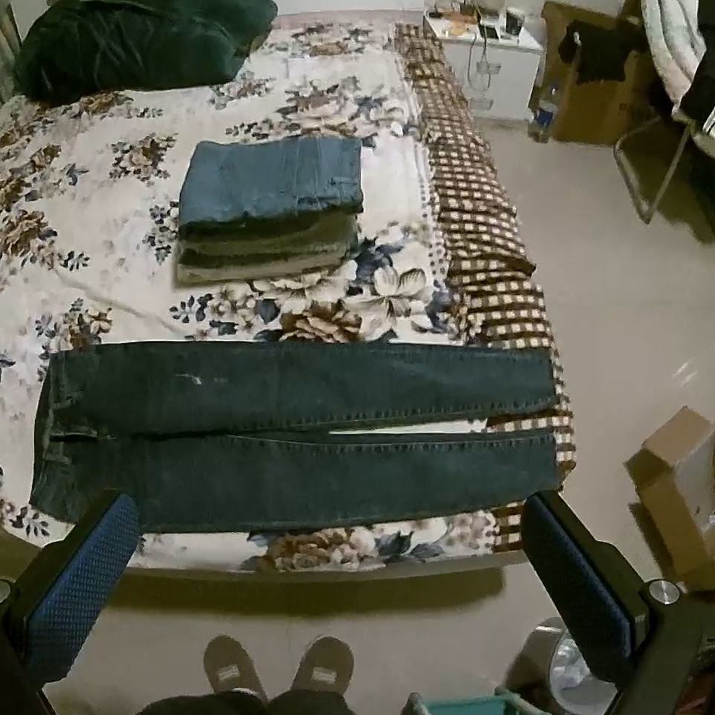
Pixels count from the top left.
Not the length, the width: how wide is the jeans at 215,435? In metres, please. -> That'd be about 0.310 m.
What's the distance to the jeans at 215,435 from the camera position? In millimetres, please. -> Its depth is about 735 mm.
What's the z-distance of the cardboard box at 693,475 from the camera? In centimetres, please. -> I'd estimate 95.2 cm.
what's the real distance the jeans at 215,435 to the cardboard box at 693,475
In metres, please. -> 1.242 m
